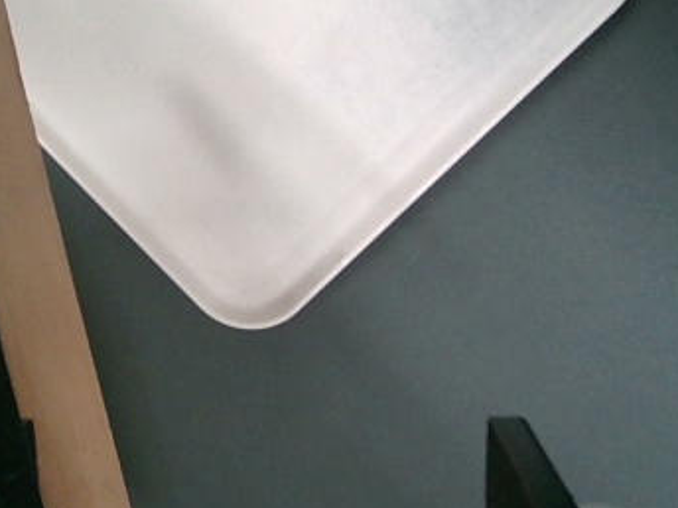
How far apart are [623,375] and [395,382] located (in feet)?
0.357

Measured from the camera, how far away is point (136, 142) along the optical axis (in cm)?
36.9

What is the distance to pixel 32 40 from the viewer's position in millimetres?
362

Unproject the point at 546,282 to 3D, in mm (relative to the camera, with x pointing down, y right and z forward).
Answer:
(13, 98, 368)

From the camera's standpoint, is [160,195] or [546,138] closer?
[546,138]

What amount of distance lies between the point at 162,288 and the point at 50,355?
180 mm

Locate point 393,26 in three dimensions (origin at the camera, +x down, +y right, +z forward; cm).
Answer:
(-10.5, 2.5, 34.4)

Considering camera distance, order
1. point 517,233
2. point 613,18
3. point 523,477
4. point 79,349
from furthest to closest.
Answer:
point 517,233, point 613,18, point 79,349, point 523,477

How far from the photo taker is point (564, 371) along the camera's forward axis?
0.378 meters

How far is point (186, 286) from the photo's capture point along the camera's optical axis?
1.262 ft

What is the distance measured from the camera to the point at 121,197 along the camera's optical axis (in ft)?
1.237

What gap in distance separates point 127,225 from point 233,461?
13.6 cm

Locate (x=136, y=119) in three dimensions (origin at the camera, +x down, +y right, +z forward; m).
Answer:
(-0.067, -0.100, 0.367)

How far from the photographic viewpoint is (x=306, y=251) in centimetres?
37.5

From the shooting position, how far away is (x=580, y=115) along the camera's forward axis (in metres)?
0.347

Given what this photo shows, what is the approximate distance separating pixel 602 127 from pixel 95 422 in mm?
251

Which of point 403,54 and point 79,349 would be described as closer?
point 79,349

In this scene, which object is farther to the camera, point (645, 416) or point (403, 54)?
point (645, 416)

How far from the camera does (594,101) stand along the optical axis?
13.58 inches

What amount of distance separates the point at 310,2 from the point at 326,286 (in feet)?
0.452

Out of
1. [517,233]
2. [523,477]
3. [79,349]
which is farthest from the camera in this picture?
[517,233]

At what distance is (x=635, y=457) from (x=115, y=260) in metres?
0.275

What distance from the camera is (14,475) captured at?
0.118m
